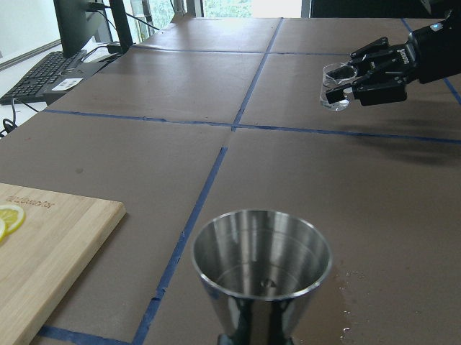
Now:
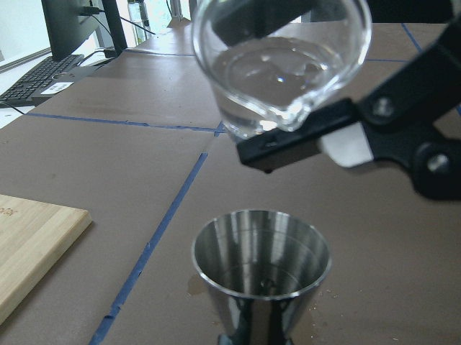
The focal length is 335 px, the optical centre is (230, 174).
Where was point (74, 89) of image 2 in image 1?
[87, 85]
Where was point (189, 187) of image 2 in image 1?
[213, 179]
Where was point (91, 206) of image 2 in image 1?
[122, 199]
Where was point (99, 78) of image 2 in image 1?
[110, 74]
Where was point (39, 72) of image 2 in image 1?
[44, 68]
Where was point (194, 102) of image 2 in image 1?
[208, 98]
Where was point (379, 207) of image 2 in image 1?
[394, 196]
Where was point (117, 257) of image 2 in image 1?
[155, 245]
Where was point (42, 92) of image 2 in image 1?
[53, 88]
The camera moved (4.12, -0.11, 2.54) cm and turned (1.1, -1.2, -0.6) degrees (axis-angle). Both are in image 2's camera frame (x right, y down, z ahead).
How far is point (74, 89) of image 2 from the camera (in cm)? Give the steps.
Match in image 1: (87, 85)
Lens distortion: small
Corrected for the turn = (87, 85) rotated by (-1.1, 1.2, 0.6) degrees = (97, 91)
Parallax in x = 97 - 74 = 23 px
Pixels from centre = 97 - 230 = -133 px
Depth = (focal length · move right - pixels from centre · move ahead) / parallax = (335 · 4.12 - (-133) · 2.54) / 23 = (1380.2 - (-337.82)) / 23 = 1718.02 / 23 = 74.7 cm
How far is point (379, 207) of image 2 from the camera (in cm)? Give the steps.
Match in image 1: (394, 196)
Lens distortion: small
Corrected for the turn = (394, 196) rotated by (-1.1, 1.2, 0.6) degrees = (403, 205)
Parallax in x = 403 - 379 = 24 px
Pixels from centre = 403 - 230 = 173 px
Depth = (focal length · move right - pixels from centre · move ahead) / parallax = (335 · 4.12 - 173 · 2.54) / 24 = (1380.2 - 439.42) / 24 = 940.78 / 24 = 39.2 cm
